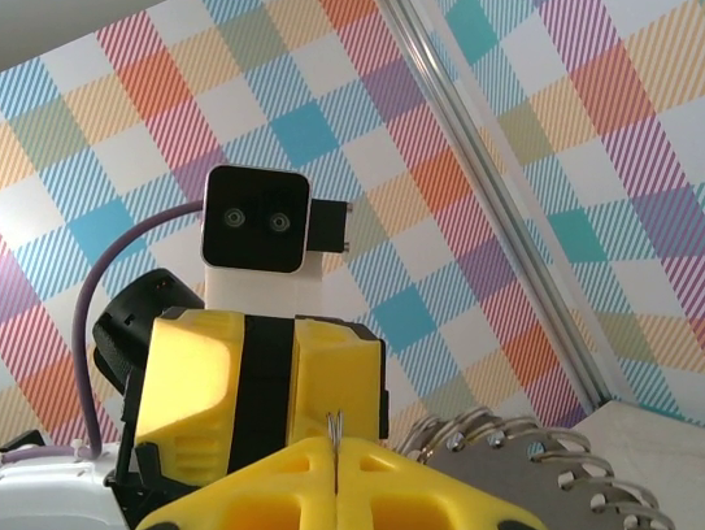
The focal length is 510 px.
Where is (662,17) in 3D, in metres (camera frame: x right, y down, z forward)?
(0.305, -0.244, 0.518)

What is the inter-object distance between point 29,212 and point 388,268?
569 mm

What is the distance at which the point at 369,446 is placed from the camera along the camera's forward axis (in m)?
0.085

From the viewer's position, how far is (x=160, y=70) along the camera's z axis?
79.4cm

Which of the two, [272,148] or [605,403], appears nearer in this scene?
[272,148]

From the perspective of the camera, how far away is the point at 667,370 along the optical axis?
75.8 cm

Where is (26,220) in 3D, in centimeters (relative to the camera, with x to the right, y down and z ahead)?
(-49.3, -6.8, 74.3)

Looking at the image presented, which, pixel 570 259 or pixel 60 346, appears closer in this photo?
pixel 60 346

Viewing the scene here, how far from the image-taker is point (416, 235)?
2.889 ft

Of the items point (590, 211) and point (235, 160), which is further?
point (235, 160)

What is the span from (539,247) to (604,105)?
0.308m

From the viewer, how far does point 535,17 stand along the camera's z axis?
657 mm

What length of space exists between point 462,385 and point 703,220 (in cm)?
44.7

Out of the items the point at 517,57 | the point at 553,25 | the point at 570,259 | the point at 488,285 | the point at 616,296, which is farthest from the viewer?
the point at 488,285

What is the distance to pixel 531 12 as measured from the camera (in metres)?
0.658

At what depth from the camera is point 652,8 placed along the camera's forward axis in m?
0.523

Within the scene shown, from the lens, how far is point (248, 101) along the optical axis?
823 mm

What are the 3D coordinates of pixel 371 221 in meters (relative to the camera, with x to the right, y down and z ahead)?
(0.032, -0.073, 0.863)

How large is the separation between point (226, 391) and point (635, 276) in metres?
0.740

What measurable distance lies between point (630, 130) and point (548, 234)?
0.261 metres

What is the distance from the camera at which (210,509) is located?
2.57 inches

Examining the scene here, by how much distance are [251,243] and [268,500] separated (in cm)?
14.2

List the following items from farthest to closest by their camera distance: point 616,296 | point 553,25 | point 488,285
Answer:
point 488,285 > point 616,296 > point 553,25
